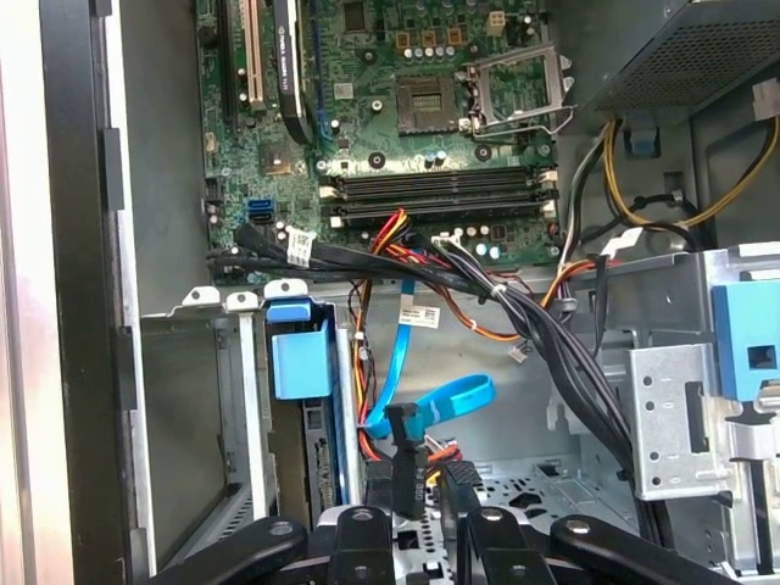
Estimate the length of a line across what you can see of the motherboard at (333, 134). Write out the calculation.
Physical size ≈ 24.4 cm
Endpoints: (204, 134), (553, 134)
Size in the image = 553 - 204 = 349 px
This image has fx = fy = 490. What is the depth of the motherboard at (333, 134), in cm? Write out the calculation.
Distance = focal length × physical size / size in the image = 490 × 24.4 / 349 = 34.3 cm
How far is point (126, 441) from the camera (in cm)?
18.0
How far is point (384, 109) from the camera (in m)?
0.340
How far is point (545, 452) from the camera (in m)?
0.350
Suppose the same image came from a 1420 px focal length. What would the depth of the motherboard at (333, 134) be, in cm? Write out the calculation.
Distance = focal length × physical size / size in the image = 1420 × 24.4 / 349 = 99.3 cm
